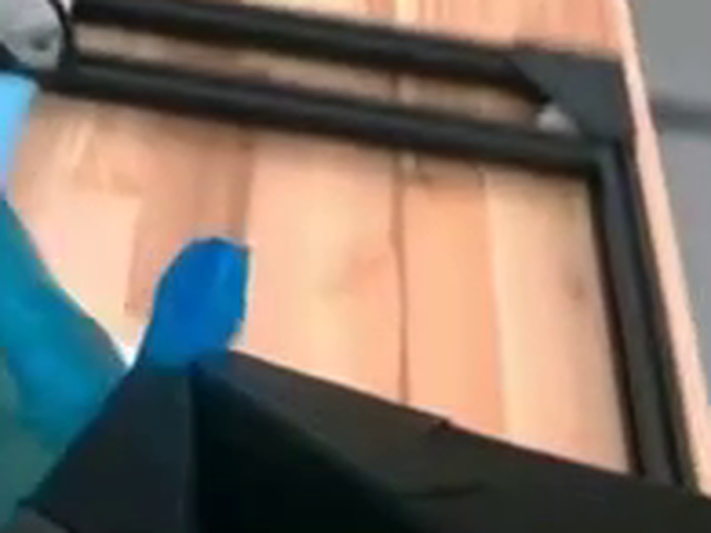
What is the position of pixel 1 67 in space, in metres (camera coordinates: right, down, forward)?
(-0.173, -0.097, 0.555)

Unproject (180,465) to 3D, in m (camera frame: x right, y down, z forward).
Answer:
(-0.012, 0.014, 0.082)

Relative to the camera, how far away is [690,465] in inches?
22.01

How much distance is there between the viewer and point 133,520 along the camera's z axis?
0.073 metres

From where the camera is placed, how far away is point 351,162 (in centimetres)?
62.2

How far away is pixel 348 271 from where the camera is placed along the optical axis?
22.94 inches

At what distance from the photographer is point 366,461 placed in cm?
7.9

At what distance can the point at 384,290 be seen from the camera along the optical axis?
0.583 metres

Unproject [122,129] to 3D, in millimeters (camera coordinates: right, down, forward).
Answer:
(-120, -70, 592)

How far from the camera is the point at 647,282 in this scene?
614 millimetres

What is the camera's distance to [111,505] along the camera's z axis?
74mm

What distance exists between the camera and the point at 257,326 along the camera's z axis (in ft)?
1.805
